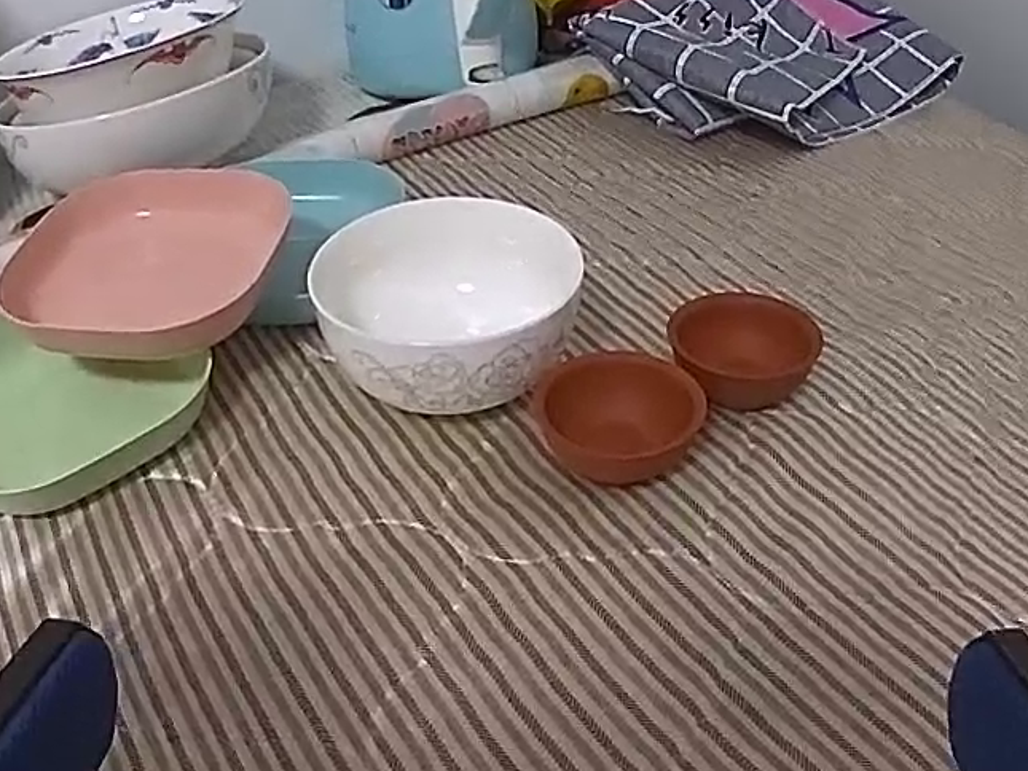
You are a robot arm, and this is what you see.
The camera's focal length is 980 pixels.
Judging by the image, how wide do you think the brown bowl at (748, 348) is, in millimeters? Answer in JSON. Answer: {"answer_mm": 69}
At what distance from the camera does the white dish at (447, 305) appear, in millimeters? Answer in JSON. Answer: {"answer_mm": 468}
